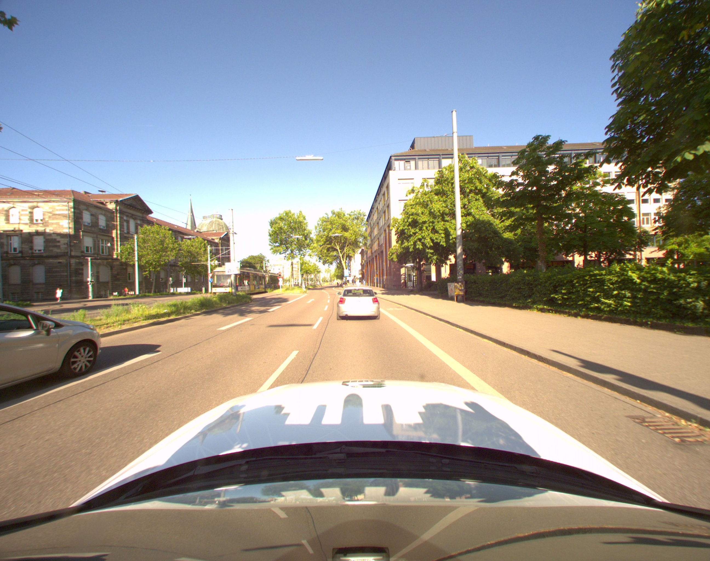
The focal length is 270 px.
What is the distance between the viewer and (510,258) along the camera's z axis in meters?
18.5

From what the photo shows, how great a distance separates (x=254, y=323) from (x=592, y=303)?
1168 centimetres

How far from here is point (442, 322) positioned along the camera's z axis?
9.95 metres

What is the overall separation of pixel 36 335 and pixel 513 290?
14.7 m

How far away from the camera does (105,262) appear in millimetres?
45770

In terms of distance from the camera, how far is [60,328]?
4.23 metres

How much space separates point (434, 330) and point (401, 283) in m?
40.7

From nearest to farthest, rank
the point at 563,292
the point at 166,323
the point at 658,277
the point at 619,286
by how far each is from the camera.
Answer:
the point at 658,277 < the point at 619,286 < the point at 563,292 < the point at 166,323

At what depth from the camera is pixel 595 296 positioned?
27.8 feet

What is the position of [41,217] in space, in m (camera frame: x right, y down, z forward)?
(-48.92, -9.32, 40.78)

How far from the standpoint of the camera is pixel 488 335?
6921mm

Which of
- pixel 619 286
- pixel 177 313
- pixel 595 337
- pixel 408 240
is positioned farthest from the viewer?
pixel 408 240

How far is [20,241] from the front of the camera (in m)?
40.2

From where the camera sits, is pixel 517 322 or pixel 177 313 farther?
pixel 177 313

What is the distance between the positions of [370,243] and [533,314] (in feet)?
212

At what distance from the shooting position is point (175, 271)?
213 feet

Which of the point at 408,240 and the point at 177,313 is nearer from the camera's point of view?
the point at 177,313

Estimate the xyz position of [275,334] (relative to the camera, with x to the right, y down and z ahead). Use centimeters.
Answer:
(-260, 166, 814)

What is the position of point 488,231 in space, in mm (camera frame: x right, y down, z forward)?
(8695, -3162, 17944)

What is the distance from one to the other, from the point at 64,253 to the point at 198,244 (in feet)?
67.9

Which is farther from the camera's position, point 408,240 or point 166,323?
point 408,240

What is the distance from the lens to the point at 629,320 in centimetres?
728

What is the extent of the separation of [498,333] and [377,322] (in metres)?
4.27
